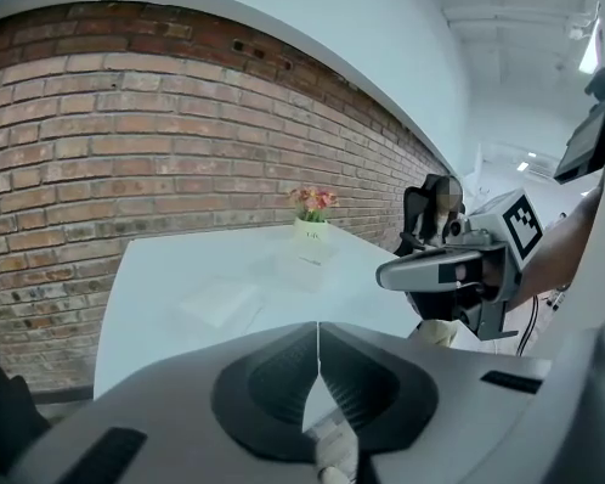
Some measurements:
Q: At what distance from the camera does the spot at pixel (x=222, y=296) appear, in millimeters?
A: roughly 249 mm
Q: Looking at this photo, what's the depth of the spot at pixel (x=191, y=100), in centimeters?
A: roughly 41.2 cm
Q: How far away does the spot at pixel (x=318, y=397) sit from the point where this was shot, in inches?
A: roughly 7.4 in
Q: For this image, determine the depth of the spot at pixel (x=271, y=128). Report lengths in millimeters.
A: roughly 593 mm
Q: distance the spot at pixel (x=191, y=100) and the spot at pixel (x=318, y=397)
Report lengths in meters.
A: roughly 0.728 m
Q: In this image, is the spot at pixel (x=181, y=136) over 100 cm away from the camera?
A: no
